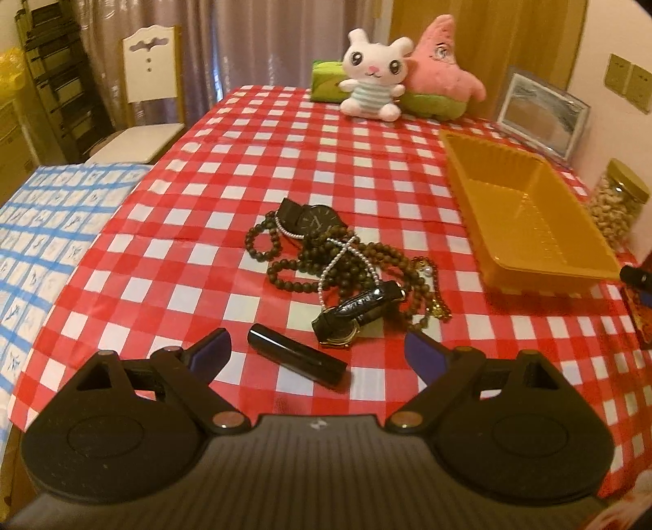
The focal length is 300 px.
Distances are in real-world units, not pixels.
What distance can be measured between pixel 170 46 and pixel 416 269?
1.422m

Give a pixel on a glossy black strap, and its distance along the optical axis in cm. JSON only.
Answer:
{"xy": [359, 309], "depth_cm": 21.2}

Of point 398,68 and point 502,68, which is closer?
point 398,68

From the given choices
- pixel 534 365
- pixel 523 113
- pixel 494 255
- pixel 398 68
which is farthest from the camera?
pixel 523 113

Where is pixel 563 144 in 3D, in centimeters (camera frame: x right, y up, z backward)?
(54.8, 25.3, -47.6)

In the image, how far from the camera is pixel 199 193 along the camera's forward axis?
1.156 ft

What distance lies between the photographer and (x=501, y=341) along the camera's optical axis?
9.25 inches

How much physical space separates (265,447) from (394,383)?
0.184m

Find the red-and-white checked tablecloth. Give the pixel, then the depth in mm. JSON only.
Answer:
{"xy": [196, 252], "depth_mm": 288}

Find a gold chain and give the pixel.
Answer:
(436, 298)

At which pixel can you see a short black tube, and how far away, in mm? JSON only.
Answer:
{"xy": [299, 363], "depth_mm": 206}

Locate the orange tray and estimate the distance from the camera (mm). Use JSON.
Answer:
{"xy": [529, 220], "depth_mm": 361}

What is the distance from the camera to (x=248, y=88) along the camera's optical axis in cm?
64.2

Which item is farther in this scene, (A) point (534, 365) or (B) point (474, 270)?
(B) point (474, 270)

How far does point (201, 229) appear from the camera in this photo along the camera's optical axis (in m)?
0.310

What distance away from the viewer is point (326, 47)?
4.002 feet

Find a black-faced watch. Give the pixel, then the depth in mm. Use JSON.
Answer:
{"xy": [314, 220], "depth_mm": 286}

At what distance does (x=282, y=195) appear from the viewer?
0.359 meters

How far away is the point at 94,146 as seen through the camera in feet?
4.860

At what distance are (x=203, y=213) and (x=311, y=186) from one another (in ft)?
0.450

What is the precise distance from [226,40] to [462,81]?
1.284 meters

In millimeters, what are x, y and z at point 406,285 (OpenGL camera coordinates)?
(82, -26, -276)

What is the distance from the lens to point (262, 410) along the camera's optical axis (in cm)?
19.2
